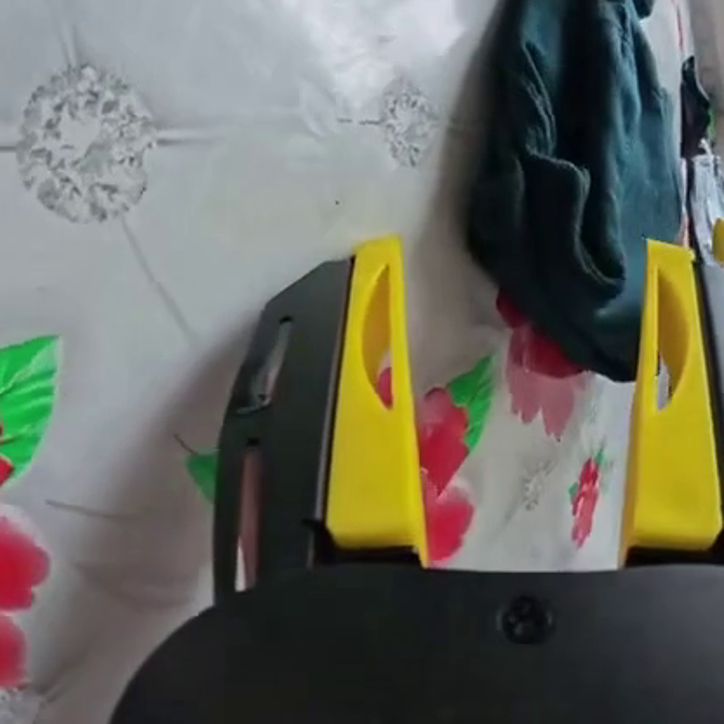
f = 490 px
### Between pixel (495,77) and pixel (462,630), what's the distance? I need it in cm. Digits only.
25.7

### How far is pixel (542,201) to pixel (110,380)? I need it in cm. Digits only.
18.9

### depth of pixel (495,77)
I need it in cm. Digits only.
22.5

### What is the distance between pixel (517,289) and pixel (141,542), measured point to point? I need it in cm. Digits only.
19.0

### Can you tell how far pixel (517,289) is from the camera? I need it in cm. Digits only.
23.1

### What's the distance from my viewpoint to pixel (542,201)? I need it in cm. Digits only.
20.8

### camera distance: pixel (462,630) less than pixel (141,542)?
Yes.

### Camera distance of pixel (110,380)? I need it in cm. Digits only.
11.9

